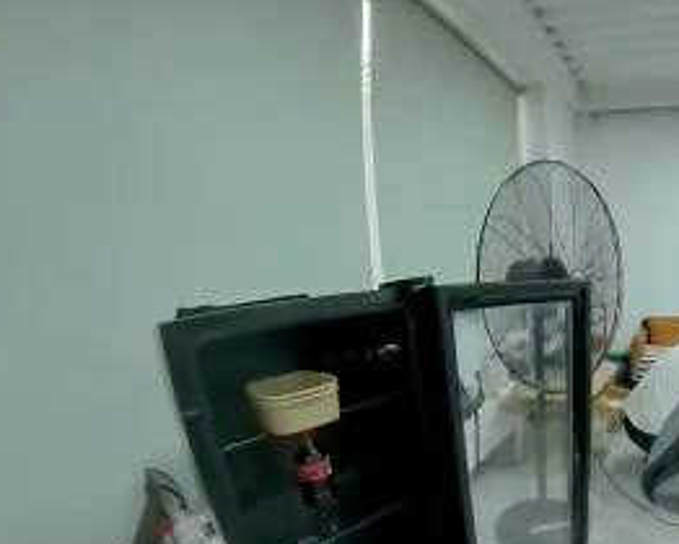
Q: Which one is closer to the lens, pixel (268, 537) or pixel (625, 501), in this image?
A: Pixel (268, 537)
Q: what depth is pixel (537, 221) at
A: 1.29 m
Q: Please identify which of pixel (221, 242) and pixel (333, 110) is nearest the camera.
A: Pixel (221, 242)
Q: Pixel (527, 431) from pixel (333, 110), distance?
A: 1.54 m
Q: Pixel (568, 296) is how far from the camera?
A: 0.72 m
